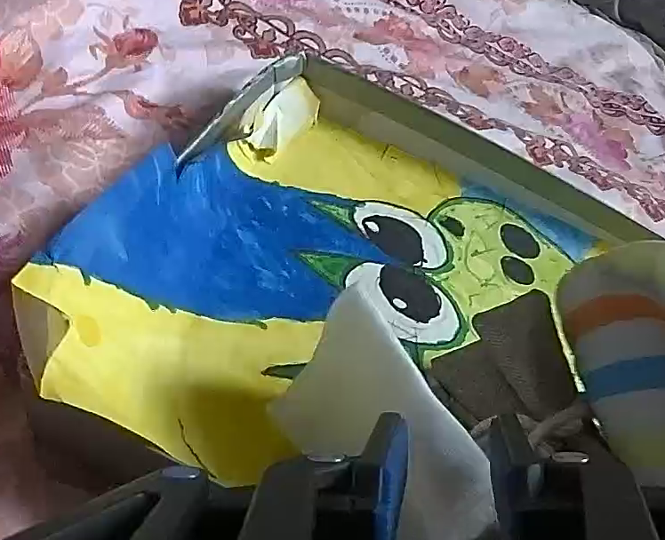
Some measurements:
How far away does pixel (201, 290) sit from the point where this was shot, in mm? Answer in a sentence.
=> Measured from the camera, pixel (201, 290) is 260 mm away.
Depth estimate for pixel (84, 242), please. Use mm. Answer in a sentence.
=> The camera is separated from pixel (84, 242) by 210 mm.
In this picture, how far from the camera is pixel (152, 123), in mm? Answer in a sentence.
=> The z-distance from the camera to pixel (152, 123) is 323 mm.
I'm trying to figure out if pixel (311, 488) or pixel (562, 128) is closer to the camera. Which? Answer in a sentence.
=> Looking at pixel (311, 488) and pixel (562, 128), the camera sits closer to pixel (311, 488).
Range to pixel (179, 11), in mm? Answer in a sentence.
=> The camera sees pixel (179, 11) at a depth of 401 mm.
